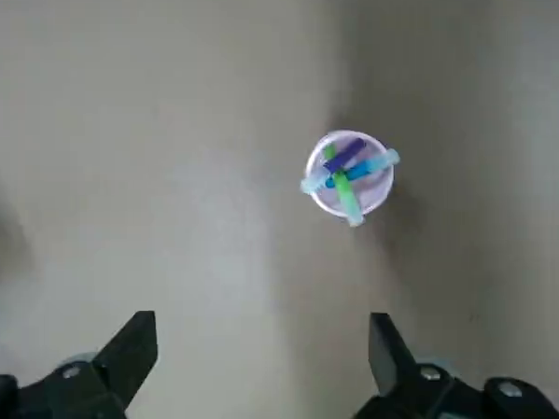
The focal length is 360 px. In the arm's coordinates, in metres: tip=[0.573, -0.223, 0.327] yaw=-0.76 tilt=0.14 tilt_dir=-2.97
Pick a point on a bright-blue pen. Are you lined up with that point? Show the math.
Bright-blue pen: at (369, 169)
Going straight down, the gripper lands at: (302, 180)
Offset right in the picture ≈ 0.074 m
Offset up in the picture ≈ 0.029 m
Picture right, in the arm's axes = (cos(yaw), sin(yaw)) = (cos(-0.76), sin(-0.76)) = (0.725, -0.689)
Picture up, in the arm's axes = (-sin(yaw), cos(yaw)) = (0.689, 0.725)
Move = offset right × picture right + offset up × picture up = 0.074 × (0.725, -0.689) + 0.029 × (0.689, 0.725) = (0.074, -0.030) m
Goal = tip + move = (0.573, -0.223) + (0.074, -0.030) = (0.647, -0.253) m
Length of the move = √(0.074² + (-0.030)²) = 0.080 m
Lined up (within 0.02 m)? 0.080 ≥ 0.02, so no
